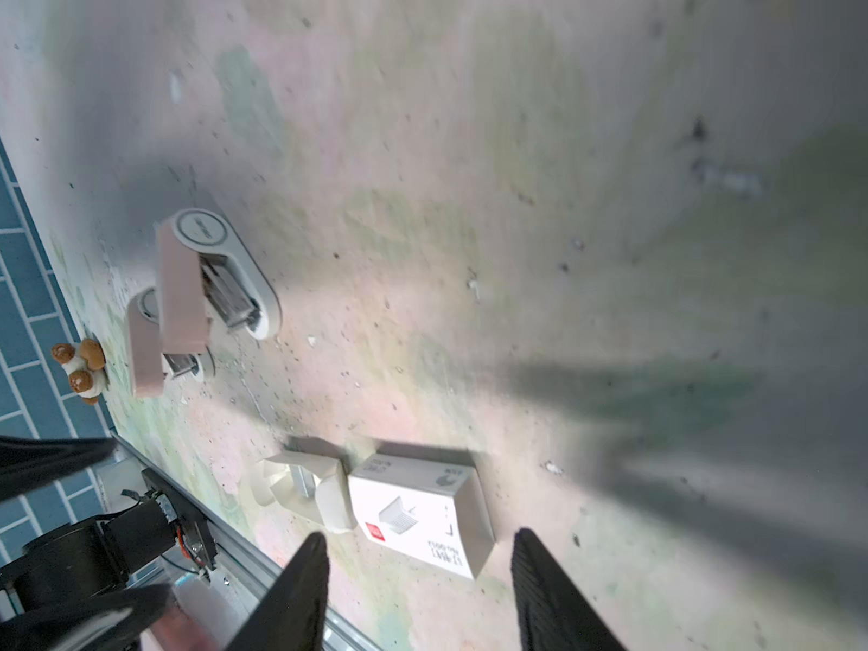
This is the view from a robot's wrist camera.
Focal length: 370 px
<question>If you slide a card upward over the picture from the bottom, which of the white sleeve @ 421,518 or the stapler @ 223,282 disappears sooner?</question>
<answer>the white sleeve</answer>
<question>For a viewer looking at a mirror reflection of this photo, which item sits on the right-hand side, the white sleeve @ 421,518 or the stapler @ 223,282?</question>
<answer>the stapler</answer>
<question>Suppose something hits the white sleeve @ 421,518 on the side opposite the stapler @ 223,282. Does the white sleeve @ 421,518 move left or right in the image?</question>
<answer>left</answer>
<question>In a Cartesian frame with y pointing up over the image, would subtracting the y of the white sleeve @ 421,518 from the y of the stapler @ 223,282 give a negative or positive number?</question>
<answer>positive</answer>
